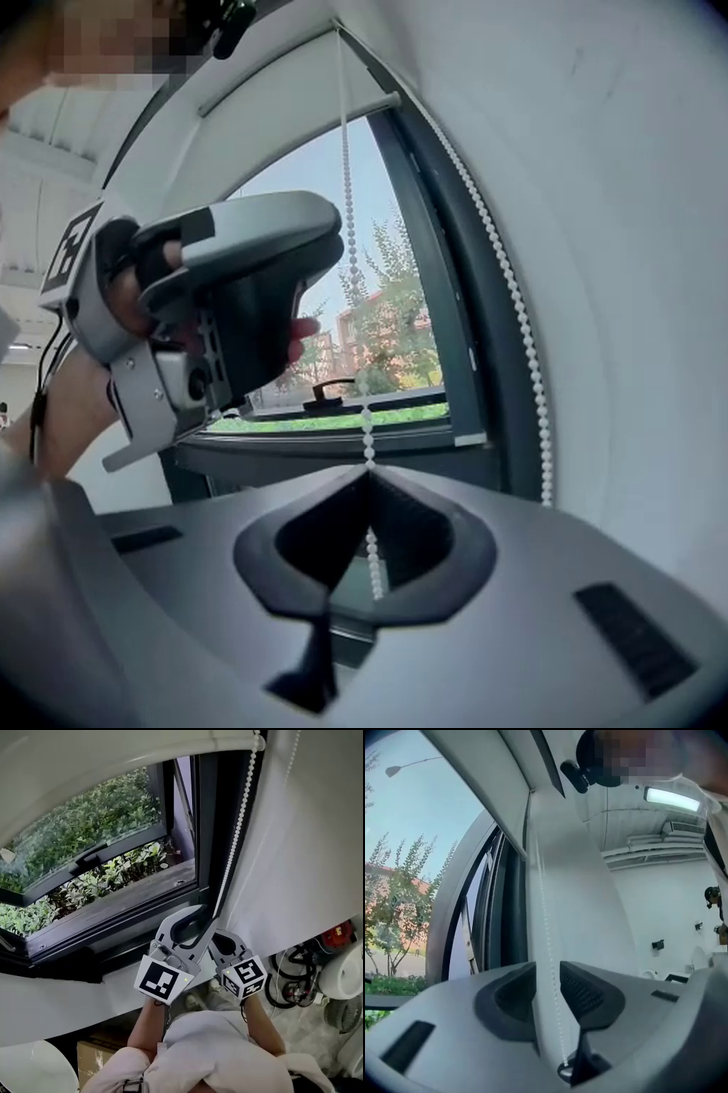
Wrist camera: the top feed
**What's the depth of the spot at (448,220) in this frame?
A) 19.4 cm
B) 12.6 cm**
A

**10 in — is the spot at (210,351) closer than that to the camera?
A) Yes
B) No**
A

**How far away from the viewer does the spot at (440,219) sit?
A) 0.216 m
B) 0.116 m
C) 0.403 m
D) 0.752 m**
A

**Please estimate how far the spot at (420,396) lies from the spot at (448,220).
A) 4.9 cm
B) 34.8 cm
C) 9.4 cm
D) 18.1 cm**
B

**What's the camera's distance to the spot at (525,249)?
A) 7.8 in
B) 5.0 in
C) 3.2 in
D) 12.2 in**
B

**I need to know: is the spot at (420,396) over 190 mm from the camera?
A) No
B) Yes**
B

